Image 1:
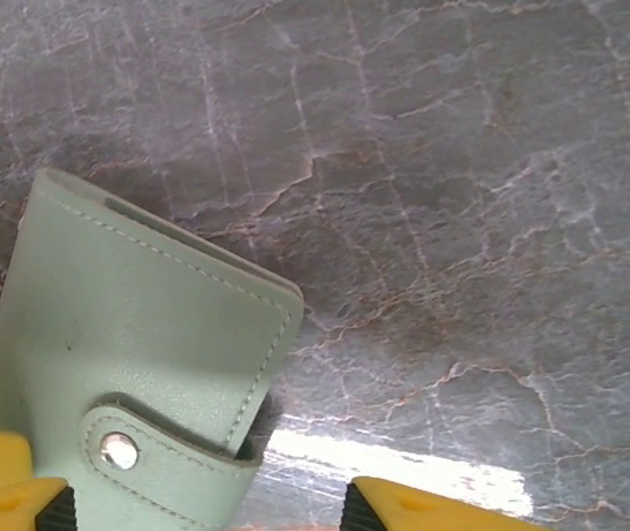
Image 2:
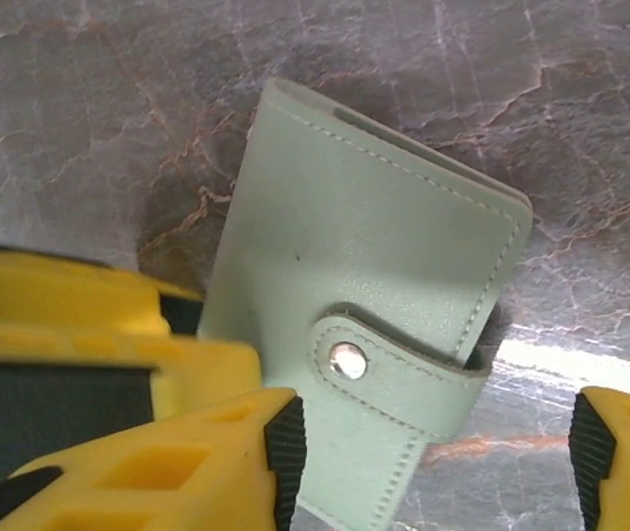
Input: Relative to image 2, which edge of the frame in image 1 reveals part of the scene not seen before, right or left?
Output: Right
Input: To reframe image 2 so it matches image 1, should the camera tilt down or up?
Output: Up
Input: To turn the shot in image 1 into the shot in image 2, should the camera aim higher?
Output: No
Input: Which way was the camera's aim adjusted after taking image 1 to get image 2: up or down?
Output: Down
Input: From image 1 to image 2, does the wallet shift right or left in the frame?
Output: Right
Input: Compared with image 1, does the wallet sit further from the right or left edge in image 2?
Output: Left
